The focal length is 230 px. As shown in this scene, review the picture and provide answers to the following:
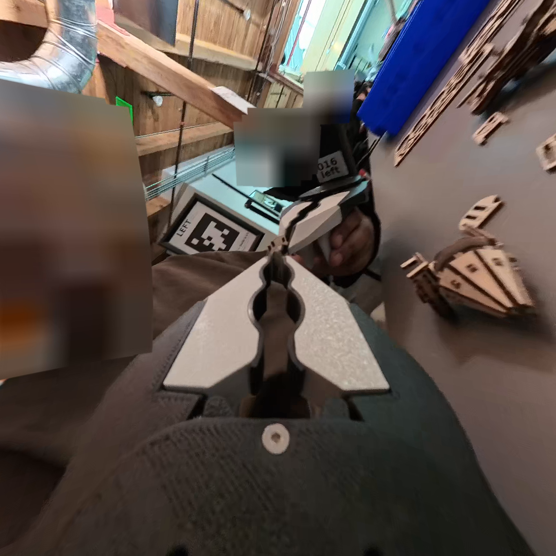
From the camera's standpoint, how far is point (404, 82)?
1.620 feet

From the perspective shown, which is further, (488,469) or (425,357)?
(425,357)

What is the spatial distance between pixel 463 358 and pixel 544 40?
0.235m

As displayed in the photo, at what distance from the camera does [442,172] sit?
0.255 metres

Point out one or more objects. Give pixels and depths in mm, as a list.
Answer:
- blue bin (421, 63): 472 mm
- cut-out sheets (445, 96): 367 mm
- wooden model (469, 279): 115 mm

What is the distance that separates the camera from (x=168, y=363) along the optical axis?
0.230 feet

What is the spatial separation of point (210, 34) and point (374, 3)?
3.112m

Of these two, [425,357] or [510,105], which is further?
[510,105]

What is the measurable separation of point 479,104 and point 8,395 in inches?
21.47

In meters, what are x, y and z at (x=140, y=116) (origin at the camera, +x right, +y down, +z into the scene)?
(-1.940, -2.275, 3.287)

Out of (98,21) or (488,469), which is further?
(98,21)

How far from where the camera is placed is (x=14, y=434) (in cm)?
21.3

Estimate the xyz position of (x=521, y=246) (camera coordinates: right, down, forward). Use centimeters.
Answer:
(13.4, -1.7, 12.8)

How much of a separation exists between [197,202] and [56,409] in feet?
2.579

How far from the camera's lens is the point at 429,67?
0.474 metres

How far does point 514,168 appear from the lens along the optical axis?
0.162 meters

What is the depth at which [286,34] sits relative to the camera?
4.798m

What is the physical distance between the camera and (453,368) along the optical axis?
128 mm
